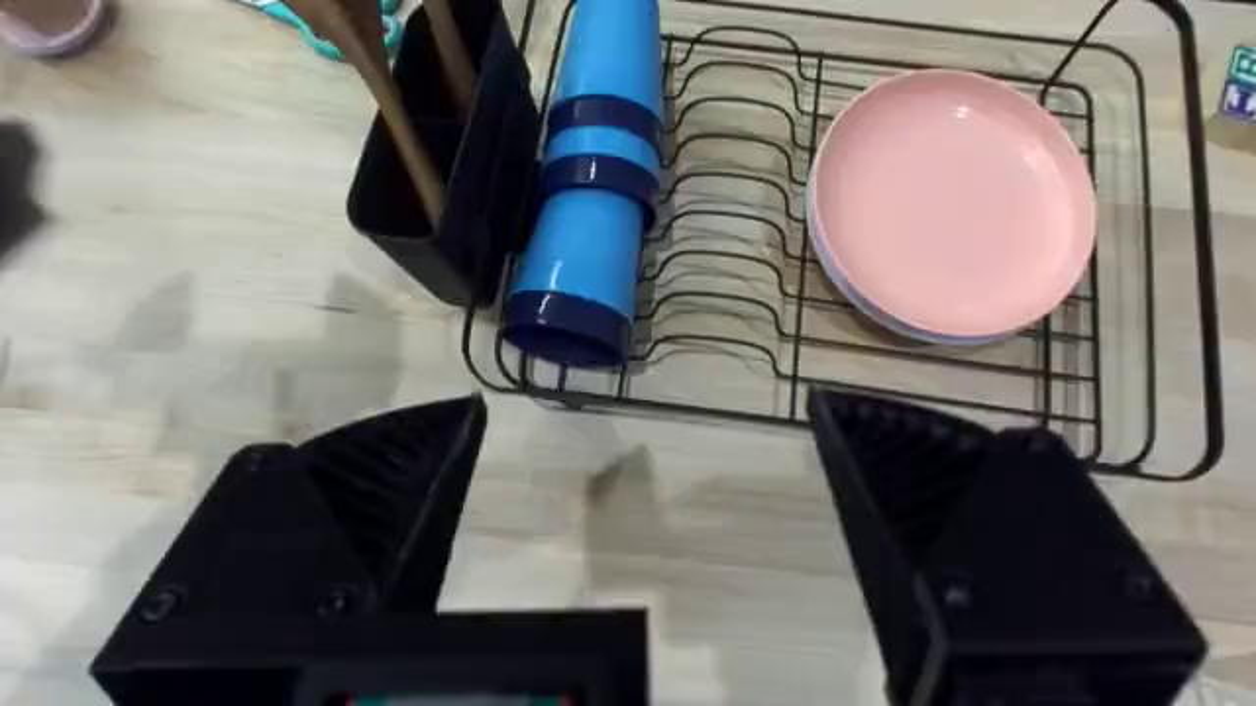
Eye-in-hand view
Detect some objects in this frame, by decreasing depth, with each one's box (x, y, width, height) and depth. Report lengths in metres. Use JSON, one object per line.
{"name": "black wire dish rack", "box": [463, 0, 760, 480], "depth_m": 0.487}
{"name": "pink plate", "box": [809, 71, 286, 272], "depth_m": 0.467}
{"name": "blue cup", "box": [555, 0, 108, 122], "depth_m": 0.436}
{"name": "blue cup", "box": [542, 126, 117, 58], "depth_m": 0.416}
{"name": "wooden spoon", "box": [424, 0, 53, 120], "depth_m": 0.415}
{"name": "black utensil holder", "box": [347, 0, 193, 306], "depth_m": 0.395}
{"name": "blue cup", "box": [502, 188, 142, 179], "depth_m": 0.390}

